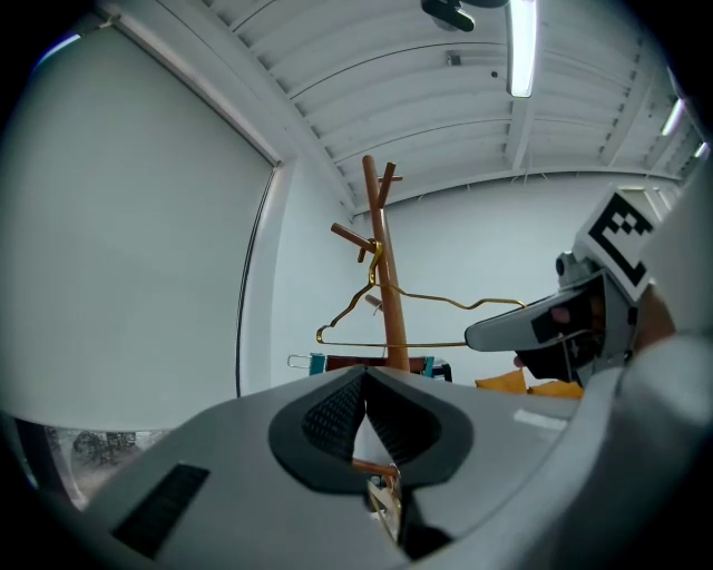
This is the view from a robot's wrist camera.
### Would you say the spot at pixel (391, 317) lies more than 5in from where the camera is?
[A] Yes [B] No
A

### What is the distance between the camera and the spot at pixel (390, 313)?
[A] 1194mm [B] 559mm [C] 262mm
C

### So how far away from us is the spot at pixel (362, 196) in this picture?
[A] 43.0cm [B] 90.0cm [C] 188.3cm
C

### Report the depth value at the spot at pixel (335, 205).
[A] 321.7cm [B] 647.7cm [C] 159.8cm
C

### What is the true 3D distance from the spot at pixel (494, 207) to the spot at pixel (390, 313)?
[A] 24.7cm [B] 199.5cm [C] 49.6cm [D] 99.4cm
B

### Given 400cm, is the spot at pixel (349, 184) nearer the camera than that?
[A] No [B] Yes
B

